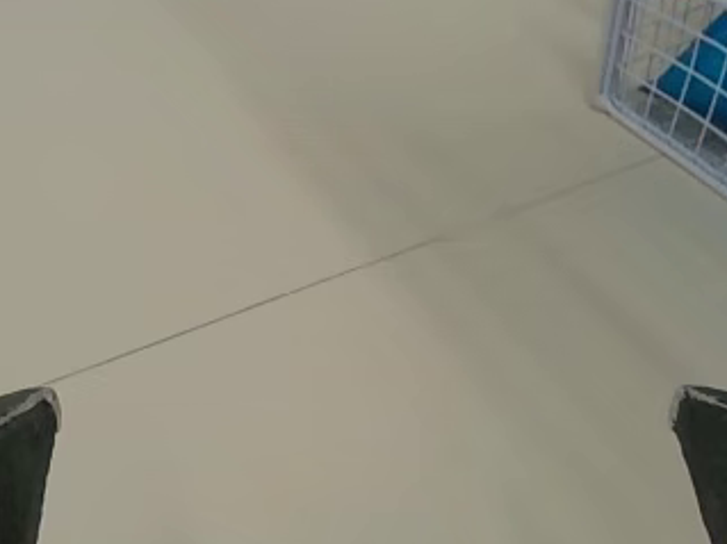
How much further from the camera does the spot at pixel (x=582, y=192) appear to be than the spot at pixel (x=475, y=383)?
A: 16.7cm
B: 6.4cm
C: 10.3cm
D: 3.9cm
B
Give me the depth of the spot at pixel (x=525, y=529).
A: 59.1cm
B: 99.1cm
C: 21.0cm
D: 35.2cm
C
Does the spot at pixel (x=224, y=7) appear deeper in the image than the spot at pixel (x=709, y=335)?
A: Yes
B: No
A
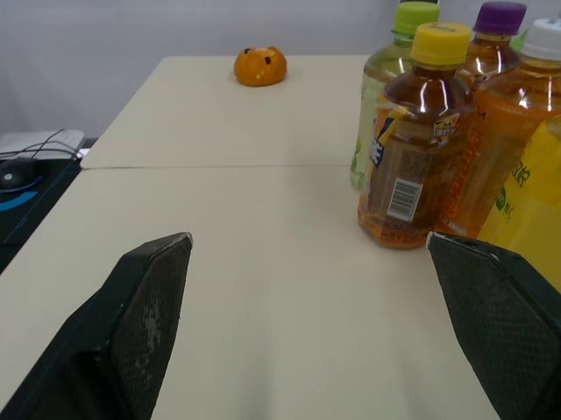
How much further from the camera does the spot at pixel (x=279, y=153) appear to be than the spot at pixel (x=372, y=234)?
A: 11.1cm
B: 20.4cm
A
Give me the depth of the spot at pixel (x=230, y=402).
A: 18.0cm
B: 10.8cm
A
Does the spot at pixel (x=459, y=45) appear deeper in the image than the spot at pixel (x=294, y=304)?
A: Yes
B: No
B
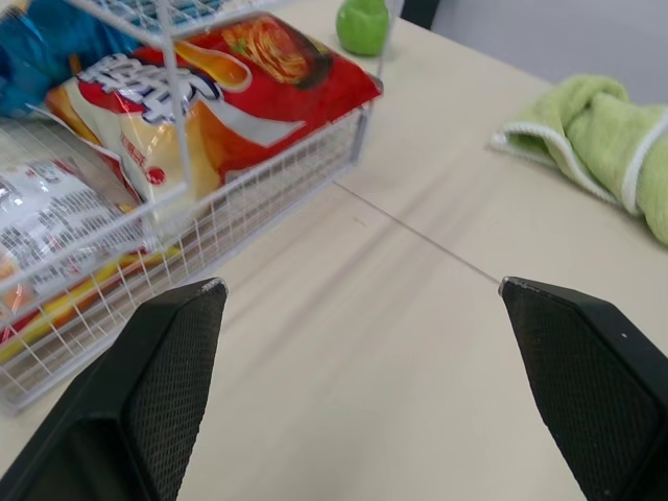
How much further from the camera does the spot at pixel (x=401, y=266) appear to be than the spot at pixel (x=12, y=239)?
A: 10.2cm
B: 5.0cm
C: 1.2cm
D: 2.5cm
A
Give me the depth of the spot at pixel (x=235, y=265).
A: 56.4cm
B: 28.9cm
B
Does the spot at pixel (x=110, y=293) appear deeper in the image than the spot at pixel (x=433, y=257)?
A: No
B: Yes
A
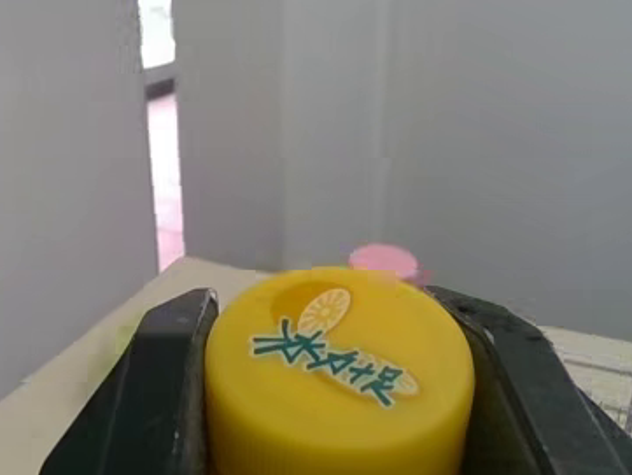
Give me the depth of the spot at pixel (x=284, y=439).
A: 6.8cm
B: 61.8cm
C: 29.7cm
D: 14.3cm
A
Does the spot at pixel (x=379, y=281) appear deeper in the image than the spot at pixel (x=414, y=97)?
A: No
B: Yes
A
